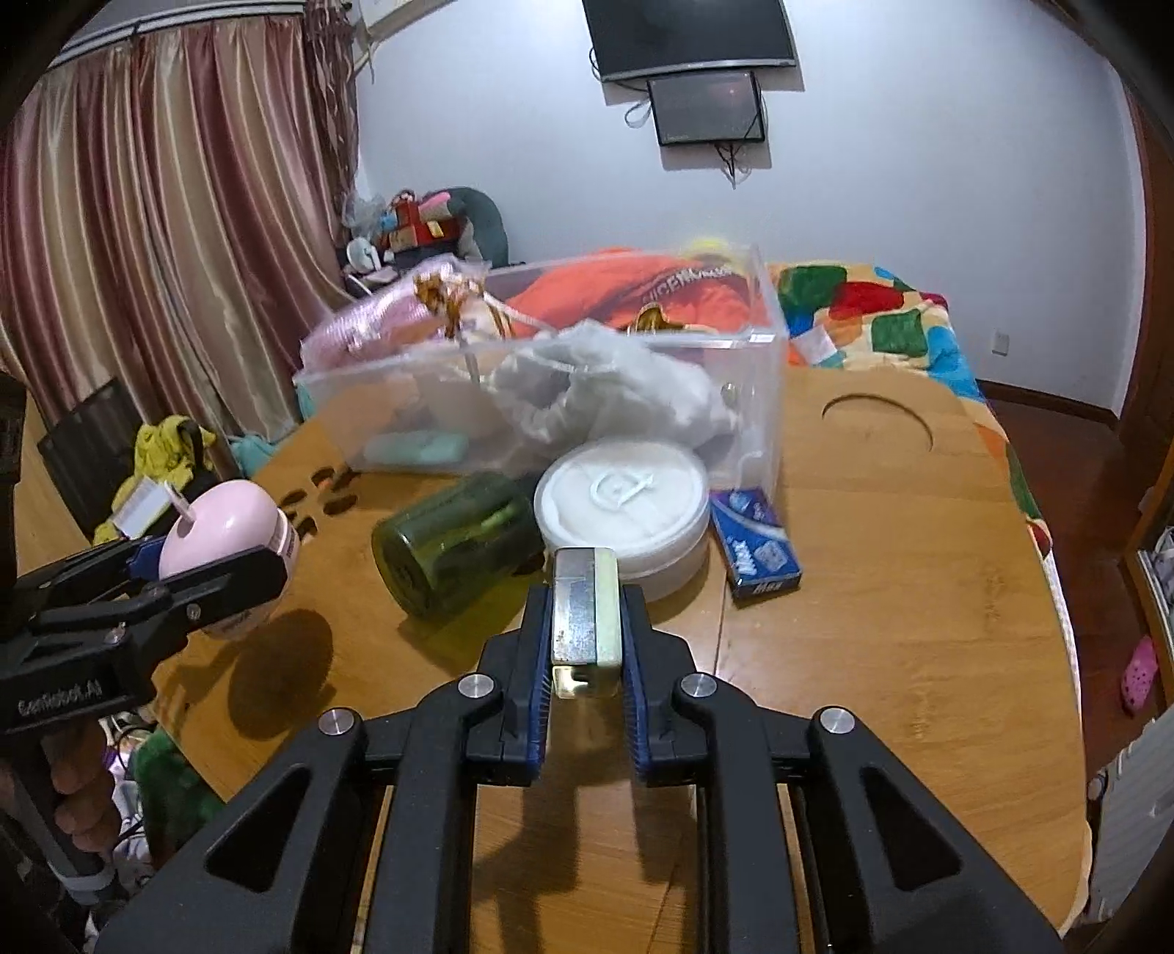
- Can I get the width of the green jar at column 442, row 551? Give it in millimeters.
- I'd estimate 38 mm.
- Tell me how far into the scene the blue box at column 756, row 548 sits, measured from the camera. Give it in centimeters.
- It's 15.9 cm away.
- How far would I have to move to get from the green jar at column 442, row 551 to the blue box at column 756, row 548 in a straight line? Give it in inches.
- They're about 4.4 in apart.
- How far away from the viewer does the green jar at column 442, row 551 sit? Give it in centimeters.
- Maybe 14.3 cm.
